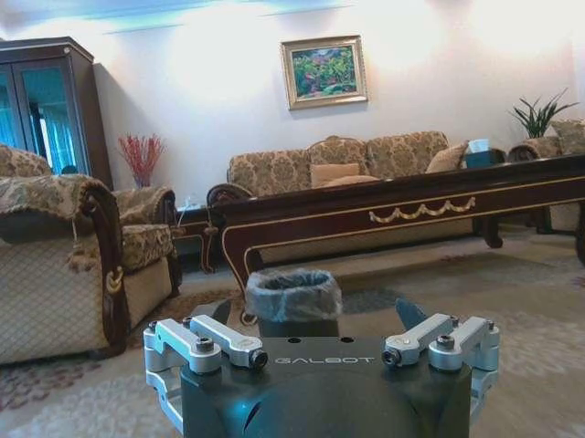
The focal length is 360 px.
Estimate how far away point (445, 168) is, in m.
2.896
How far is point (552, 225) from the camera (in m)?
2.453
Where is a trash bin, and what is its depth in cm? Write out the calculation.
Position in the image: (293, 303)
Edge pixels: (247, 303), (341, 303)
Size in pixels = 341 − 247 = 94 px
True size ≈ 24.9 cm
Depth = focal length × true size / size in pixels = 360 × 24.9 / 94 = 95.4 cm
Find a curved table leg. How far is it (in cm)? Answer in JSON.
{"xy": [490, 228], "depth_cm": 228.6}
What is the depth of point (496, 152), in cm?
259.9
